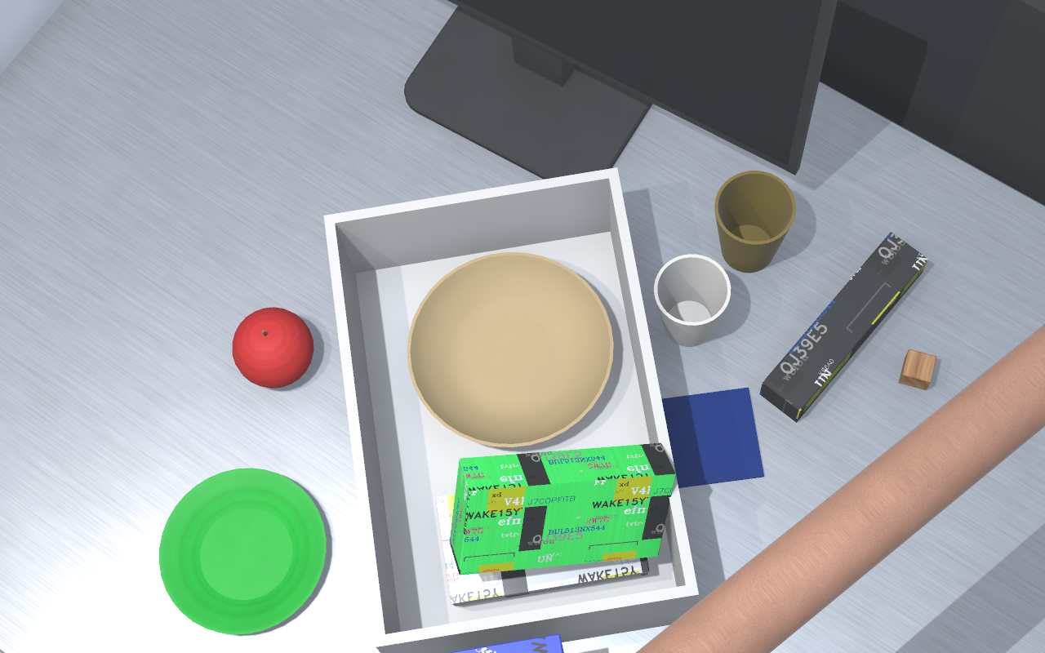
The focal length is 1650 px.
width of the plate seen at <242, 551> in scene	0.5 feet
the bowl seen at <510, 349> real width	0.6 feet
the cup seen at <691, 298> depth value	5.0 feet
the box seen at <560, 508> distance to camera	4.3 feet
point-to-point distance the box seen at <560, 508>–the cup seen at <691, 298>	1.0 feet
